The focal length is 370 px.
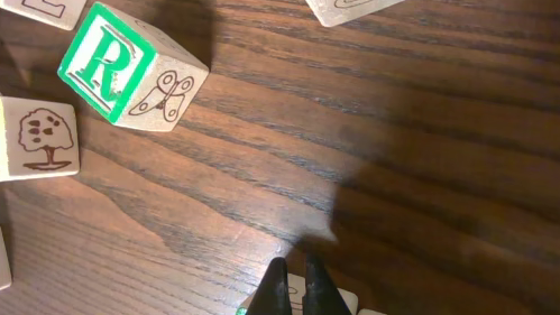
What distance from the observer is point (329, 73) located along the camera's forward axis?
0.391ft

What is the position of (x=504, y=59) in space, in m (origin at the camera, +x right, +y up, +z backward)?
(0.064, 0.028, -0.102)

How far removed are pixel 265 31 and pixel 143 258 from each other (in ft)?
0.329

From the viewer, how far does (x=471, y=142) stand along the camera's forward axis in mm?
106

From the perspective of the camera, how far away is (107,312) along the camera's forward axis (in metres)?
0.154

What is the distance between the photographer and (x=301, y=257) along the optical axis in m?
0.125

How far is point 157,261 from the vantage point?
144 millimetres

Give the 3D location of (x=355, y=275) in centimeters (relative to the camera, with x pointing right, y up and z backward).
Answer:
(2.5, -3.8, -11.8)

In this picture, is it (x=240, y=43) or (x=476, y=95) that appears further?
(x=240, y=43)

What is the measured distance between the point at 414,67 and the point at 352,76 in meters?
0.019

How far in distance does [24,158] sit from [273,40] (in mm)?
101

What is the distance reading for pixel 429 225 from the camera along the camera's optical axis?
0.362ft

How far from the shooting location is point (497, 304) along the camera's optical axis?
105 mm

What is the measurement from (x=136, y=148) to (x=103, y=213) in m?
0.032

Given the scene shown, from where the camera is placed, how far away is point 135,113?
115mm

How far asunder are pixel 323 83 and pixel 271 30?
0.088ft

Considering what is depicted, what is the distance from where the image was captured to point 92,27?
114mm

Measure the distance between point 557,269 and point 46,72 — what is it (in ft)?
0.666

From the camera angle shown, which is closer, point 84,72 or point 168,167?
point 84,72

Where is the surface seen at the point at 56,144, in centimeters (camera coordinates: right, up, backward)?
(-9.0, 0.5, -14.6)

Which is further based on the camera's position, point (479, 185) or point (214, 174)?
point (214, 174)
